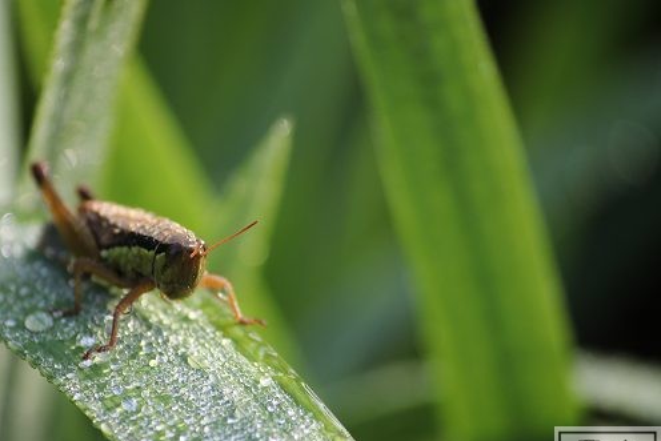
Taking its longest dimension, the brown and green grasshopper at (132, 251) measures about 0.02 m.
